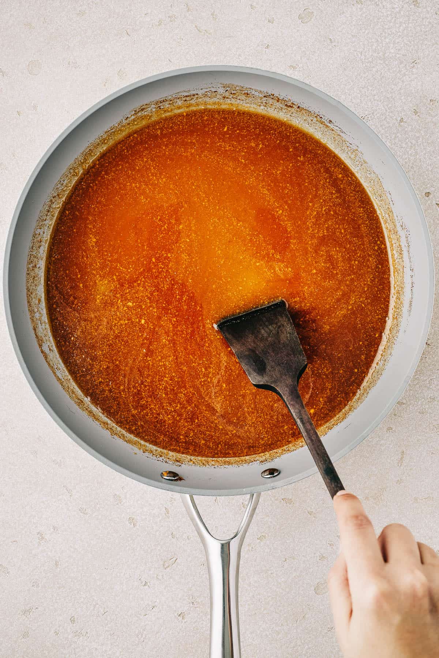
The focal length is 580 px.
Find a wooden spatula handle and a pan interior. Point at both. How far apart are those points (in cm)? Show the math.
Wooden spatula handle: at (312, 438), depth ≈ 34.2 cm
Pan interior: at (180, 114), depth ≈ 41.7 cm
Gap in the image plane ≈ 23.4 cm
Depth gap = 41.7 - 34.2 = 7.5 cm
Total distance = sqrt(gap in the image plane^2 + depth gap^2) = sqrt(23.4^2 + 7.5^2) = 24.6 cm
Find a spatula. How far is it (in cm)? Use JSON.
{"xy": [278, 370], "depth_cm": 38.3}
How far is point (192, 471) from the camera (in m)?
0.425
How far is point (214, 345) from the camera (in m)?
0.409
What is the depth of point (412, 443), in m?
0.436
